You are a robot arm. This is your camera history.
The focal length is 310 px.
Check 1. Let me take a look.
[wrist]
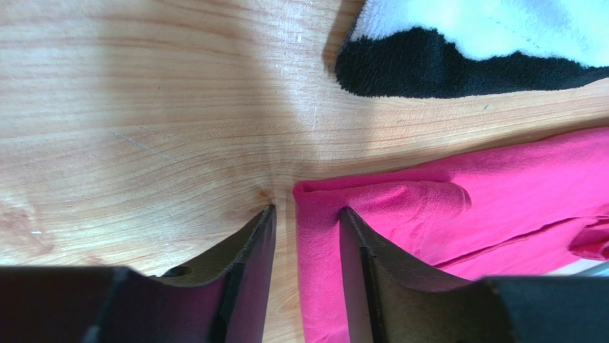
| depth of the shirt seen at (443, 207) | 18cm |
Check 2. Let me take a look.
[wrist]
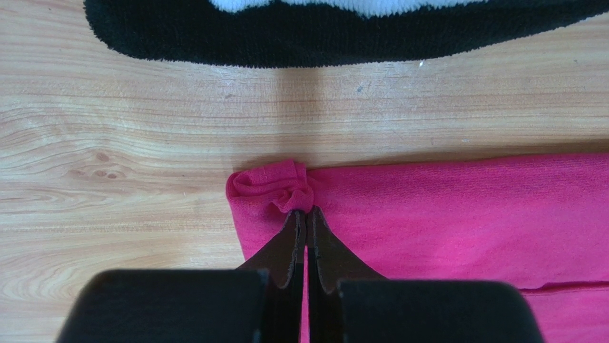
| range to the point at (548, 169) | 15cm |
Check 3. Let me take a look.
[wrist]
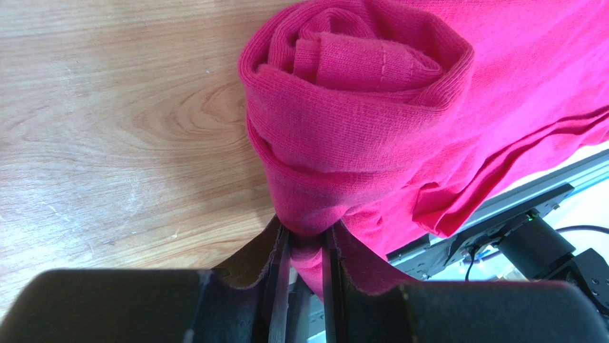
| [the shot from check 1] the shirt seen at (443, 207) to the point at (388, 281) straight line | 13cm |
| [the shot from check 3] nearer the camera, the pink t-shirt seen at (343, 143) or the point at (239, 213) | the pink t-shirt seen at (343, 143) |
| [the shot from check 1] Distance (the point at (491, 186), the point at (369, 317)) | 16cm |
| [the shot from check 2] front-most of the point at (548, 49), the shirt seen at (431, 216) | the point at (548, 49) |
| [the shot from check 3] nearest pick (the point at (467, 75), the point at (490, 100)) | the point at (467, 75) |
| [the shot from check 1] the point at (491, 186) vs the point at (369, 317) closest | the point at (369, 317) |
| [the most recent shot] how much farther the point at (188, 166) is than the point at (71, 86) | 4cm |
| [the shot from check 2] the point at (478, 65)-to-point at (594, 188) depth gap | 3cm |
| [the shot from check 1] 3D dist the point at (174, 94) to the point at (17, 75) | 4cm |
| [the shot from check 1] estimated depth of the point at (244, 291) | 8cm |
